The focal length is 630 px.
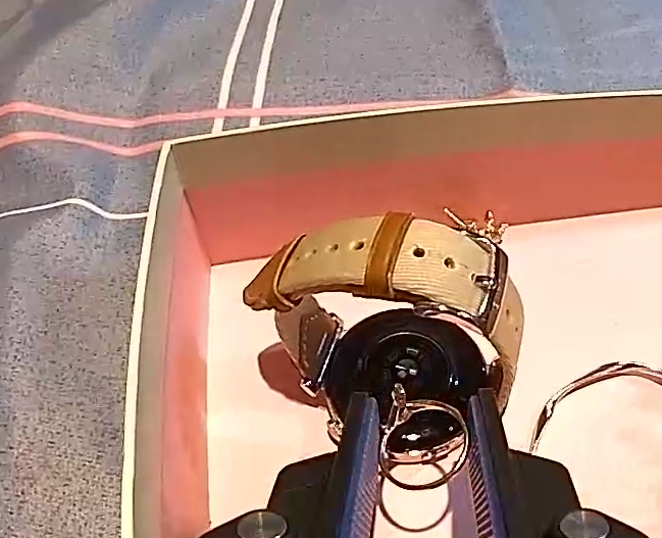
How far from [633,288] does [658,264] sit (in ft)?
0.043

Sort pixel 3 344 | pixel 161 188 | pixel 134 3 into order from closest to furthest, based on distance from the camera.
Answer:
pixel 161 188 < pixel 3 344 < pixel 134 3

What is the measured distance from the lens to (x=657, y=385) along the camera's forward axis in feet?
0.481

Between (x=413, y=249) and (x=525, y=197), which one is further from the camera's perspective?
(x=525, y=197)

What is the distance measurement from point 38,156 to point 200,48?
3.15 inches

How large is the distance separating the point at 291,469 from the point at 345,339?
5.9cm

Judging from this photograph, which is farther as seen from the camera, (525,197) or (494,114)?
(525,197)

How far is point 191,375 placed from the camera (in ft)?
0.489

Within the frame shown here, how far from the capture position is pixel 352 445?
10.2 centimetres

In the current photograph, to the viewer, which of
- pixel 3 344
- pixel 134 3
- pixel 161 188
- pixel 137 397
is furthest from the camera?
pixel 134 3

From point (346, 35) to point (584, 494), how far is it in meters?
0.191

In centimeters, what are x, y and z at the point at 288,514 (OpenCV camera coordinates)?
(-0.7, 3.6, 8.7)

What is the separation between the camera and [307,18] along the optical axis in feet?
0.821

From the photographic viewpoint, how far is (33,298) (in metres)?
0.174

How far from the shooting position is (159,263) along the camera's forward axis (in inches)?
5.29

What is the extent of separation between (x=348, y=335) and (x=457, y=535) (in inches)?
2.20

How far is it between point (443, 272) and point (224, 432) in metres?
0.076

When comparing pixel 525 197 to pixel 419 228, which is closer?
pixel 419 228

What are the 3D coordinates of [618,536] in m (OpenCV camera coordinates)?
(0.037, 0.036, 0.071)

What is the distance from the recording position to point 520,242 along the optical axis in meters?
0.179

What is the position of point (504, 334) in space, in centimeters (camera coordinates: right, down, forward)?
(3.3, 1.3, 11.6)

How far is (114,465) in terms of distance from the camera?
14.3 centimetres

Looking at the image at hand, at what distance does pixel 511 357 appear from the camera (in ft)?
0.399
